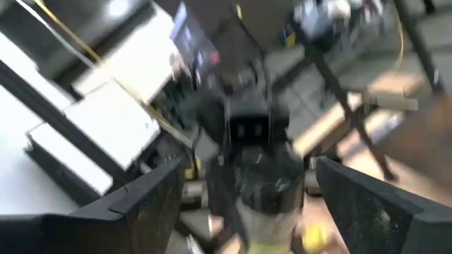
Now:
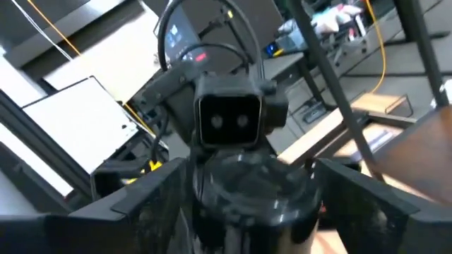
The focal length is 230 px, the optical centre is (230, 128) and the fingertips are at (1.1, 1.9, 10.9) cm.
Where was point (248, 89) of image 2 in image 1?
[261, 110]
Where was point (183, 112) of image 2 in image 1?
[214, 122]
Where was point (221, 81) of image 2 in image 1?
[241, 104]
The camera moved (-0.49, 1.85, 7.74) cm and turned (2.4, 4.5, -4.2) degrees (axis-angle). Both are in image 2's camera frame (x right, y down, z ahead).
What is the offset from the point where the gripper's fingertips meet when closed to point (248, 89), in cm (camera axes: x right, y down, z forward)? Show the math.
Same point in image 1: (261, 110)
Lens distortion: small
With the camera's turn undone = (261, 110) rotated by (-2.4, -4.5, 4.2) degrees = (244, 121)
Shift in y = 121 - 89 = 32 px
Pixels from centre = 121 - 128 = -7 px
Depth = (focal length * move down - pixels from centre * move ahead) / shift = (230 * 1.85 - (-7) * 7.74) / 32 = (425.5 - (-54.18)) / 32 = 479.68 / 32 = 15.0 cm
Right of the camera = (x - centre x) * depth / focal length = (248 - 230) * 15.0 / 230 = 1.2 cm
Down from the camera = (y - centre y) * depth / focal length = (89 - 128) * 15.0 / 230 = -2.5 cm
Offset = (right, down, depth) - fingertips = (1.2, -2.5, 15.0) - (1.1, 1.9, 10.9) = (0.1, -4.4, 4.1) cm
Between the fingers? no
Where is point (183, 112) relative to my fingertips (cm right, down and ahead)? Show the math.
Same point in image 1: (214, 122)
Lens distortion: small
With the camera's turn undone = (214, 122) rotated by (-2.4, -4.5, 4.2) degrees = (196, 130)
Shift in y = 130 - 112 = 18 px
Pixels from centre = 130 - 128 = 2 px
Depth = (focal length * move down - pixels from centre * move ahead) / shift = (230 * 1.85 - 2 * 7.74) / 18 = (425.5 - 15.48) / 18 = 410.02 / 18 = 22.8 cm
Right of the camera = (x - centre x) * depth / focal length = (183 - 230) * 22.8 / 230 = -4.7 cm
Down from the camera = (y - centre y) * depth / focal length = (112 - 128) * 22.8 / 230 = -1.6 cm
Offset = (right, down, depth) - fingertips = (-4.7, -1.6, 22.8) - (1.1, 1.9, 10.9) = (-5.8, -3.5, 11.9) cm
Between the fingers? no
